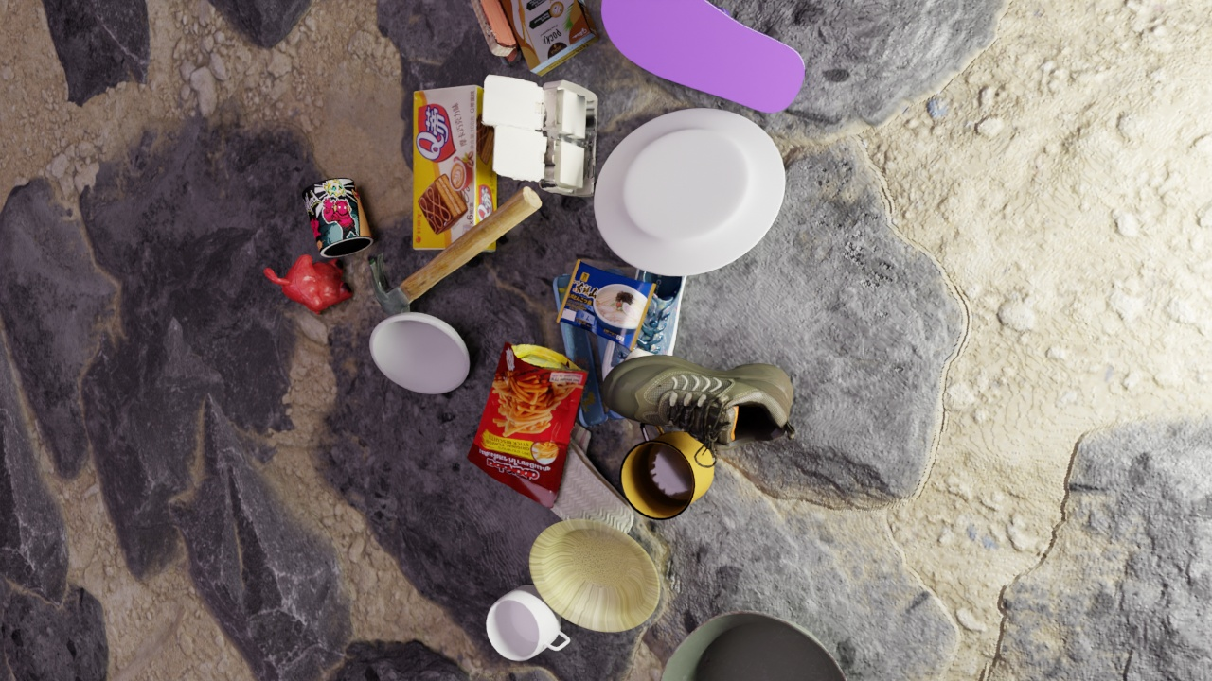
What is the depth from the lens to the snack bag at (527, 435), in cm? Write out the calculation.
Edges: (565, 362), (522, 494)
Real size parallel to the image plane ≈ 18.7 cm
Apparent size = √((565 − 522)² + (494 − 362)²) = 139 px
Focal length ≈ 870 px
Distance from the camera = focal length × real size ÷ apparent size = 870 × 18.7 ÷ 139 = 117.0 cm
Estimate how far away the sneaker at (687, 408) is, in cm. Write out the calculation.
Edges: (604, 395), (791, 411)
Real size parallel to the image plane ≈ 22.4 cm
Apparent size = √((791 − 604)² + (411 − 395)²) = 188 px
Distance from the camera = focal length × real size ÷ apparent size = 870 × 22.4 ÷ 188 = 103.7 cm
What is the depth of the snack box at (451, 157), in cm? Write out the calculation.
Edges: (442, 88), (442, 250)
Real size parallel to the image plane ≈ 23.5 cm
Apparent size = 250 − 88 = 162 px
Distance from the camera = focal length × real size ÷ apparent size = 870 × 23.5 ÷ 162 = 126.2 cm
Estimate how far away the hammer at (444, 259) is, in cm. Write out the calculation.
Edges: (373, 282), (541, 204)
Real size parallel to the image plane ≈ 25.9 cm
Apparent size = √((541 − 373)² + (282 − 204)²) = 185 px
Distance from the camera = focal length × real size ÷ apparent size = 870 × 25.9 ÷ 185 = 121.8 cm
